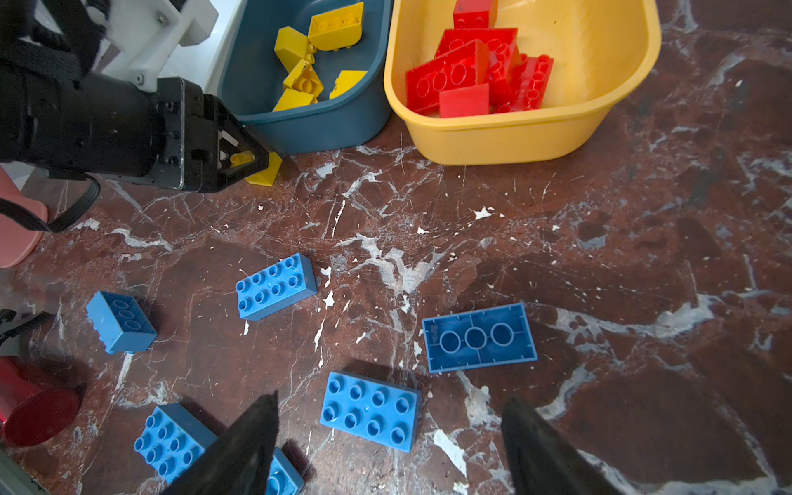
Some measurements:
> Would choosing the blue legos be an error if the request was for whichever of the blue legos and the stray yellow lego at pixel x=267, y=175 is further left in the image?
Options: yes | no
no
> Turn this picture upside down. Is the stray yellow lego at pixel x=267, y=175 then on the left or right of the blue legos?
Options: right | left
left
